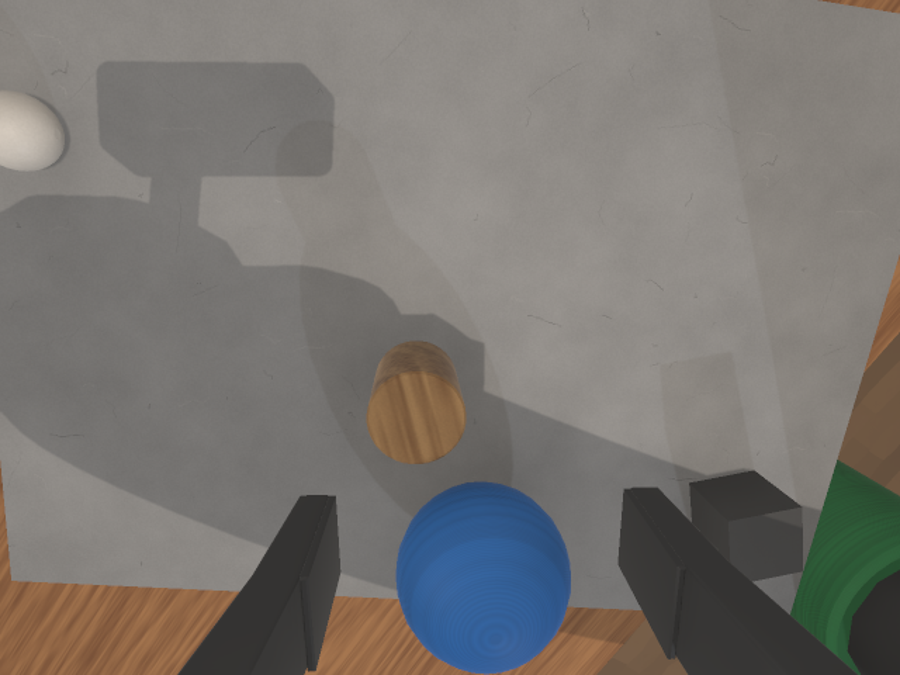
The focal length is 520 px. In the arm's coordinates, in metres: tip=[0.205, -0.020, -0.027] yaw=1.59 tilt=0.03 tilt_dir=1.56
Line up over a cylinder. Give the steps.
Cylinder: pixel (416, 404)
Where the gripper would land: (458, 426)
Gap right in the image ≈ -0.014 m
Gap up in the image ≈ 0.008 m
Image right, in the arm's axes = (cos(yaw), sin(yaw)) = (cos(1.59), sin(1.59)) = (-0.019, 1.000)
Image up, in the arm's axes = (-sin(yaw), cos(yaw)) = (-1.000, -0.019)
Move = gap right · image right + gap up · image up = -0.014 · (-0.019, 1.000) + 0.008 · (-1.000, -0.019) = (-0.008, -0.014) m
Goal = tip + move = (0.205, -0.020) + (-0.008, -0.014) = (0.197, -0.034) m
Distance to move = √((-0.008)² + (-0.014)²) = 0.016 m
Already lined up (within 0.02 m)? 0.016 < 0.02, so yes
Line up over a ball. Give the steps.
Ball: pixel (483, 577)
Where the gripper would land: (458, 426)
Gap right in the image ≈ 0.006 m
Gap up in the image ≈ -0.046 m
Image right, in the arm's axes = (cos(yaw), sin(yaw)) = (cos(1.59), sin(1.59)) = (-0.019, 1.000)
Image up, in the arm's axes = (-sin(yaw), cos(yaw)) = (-1.000, -0.019)
Move = gap right · image right + gap up · image up = 0.006 · (-0.019, 1.000) + (-0.046) · (-1.000, -0.019) = (0.046, 0.007) m
Goal = tip + move = (0.205, -0.020) + (0.046, 0.007) = (0.251, -0.013) m
Distance to move = √(0.046² + 0.007²) = 0.047 m
Already lined up (within 0.02 m)? 0.047 ≥ 0.02, so no
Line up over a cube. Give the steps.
Cube: pixel (750, 523)
Where the gripper would land: (458, 426)
Gap right in the image ≈ 0.117 m
Gap up in the image ≈ -0.052 m
Image right, in the arm's axes = (cos(yaw), sin(yaw)) = (cos(1.59), sin(1.59)) = (-0.019, 1.000)
Image up, in the arm's axes = (-sin(yaw), cos(yaw)) = (-1.000, -0.019)
Move = gap right · image right + gap up · image up = 0.117 · (-0.019, 1.000) + (-0.052) · (-1.000, -0.019) = (0.050, 0.118) m
Goal = tip + move = (0.205, -0.020) + (0.050, 0.118) = (0.255, 0.098) m
Distance to move = √(0.050² + 0.118²) = 0.128 m
Already lined up (within 0.02 m)? 0.128 ≥ 0.02, so no
